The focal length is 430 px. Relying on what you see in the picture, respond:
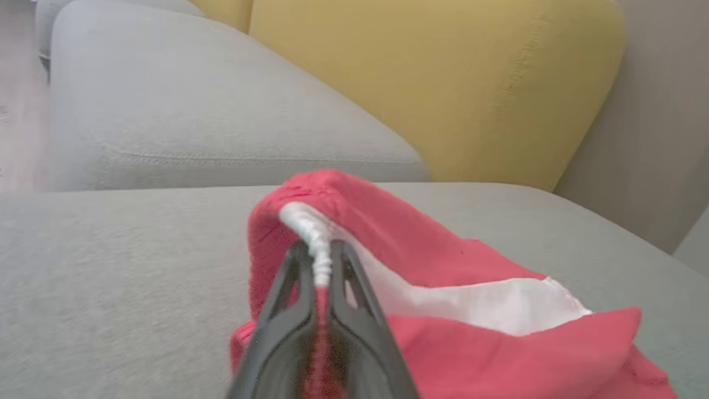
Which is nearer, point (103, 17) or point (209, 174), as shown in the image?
point (209, 174)

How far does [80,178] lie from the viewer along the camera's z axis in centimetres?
48.0

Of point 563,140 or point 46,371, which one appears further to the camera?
point 563,140

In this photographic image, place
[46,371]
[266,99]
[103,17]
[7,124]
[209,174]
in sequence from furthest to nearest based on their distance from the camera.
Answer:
[7,124] > [103,17] > [266,99] > [209,174] > [46,371]

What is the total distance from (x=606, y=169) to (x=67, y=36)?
116.4cm

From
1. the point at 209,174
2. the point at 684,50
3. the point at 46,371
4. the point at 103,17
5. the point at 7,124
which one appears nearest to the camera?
the point at 46,371

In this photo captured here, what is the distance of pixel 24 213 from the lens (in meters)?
0.268

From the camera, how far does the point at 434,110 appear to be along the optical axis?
0.827 metres

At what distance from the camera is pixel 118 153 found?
0.481m

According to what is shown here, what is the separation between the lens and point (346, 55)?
3.444 feet

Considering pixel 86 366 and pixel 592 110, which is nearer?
pixel 86 366

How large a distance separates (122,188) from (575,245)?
51.0 centimetres

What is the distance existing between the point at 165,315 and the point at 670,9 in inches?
38.56

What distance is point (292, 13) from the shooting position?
1278 millimetres

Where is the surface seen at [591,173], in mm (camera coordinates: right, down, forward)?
(484, -53, 920)

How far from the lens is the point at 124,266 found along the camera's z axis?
24.1 cm

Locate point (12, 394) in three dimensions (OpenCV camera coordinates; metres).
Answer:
(-0.138, 0.079, 0.155)

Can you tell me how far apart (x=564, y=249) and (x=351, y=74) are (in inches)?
27.75

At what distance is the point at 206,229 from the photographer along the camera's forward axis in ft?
0.989

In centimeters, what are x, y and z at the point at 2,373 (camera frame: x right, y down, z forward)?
(-14.8, 7.3, 16.1)

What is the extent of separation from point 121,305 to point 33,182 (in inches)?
37.33

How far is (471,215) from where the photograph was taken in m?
0.471

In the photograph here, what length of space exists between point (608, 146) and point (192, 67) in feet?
2.669
